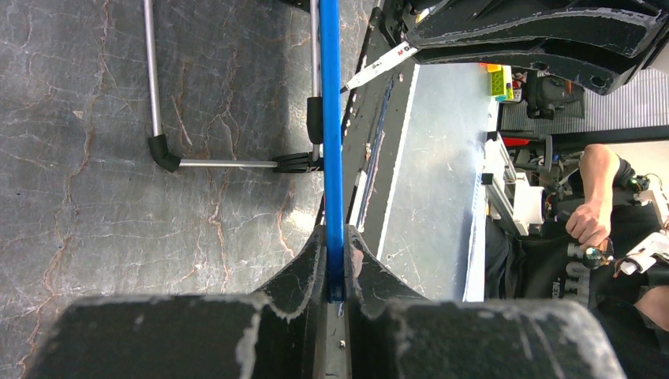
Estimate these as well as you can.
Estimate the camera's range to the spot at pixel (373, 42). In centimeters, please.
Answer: ~42.6 centimeters
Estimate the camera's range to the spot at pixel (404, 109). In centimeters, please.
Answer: ~49.1 centimeters
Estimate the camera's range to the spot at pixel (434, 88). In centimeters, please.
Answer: ~57.6 centimeters
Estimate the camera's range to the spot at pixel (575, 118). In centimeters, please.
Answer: ~336.9 centimeters
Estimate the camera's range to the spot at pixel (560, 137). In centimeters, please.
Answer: ~350.0 centimeters
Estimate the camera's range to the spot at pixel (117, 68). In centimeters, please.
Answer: ~20.3 centimeters
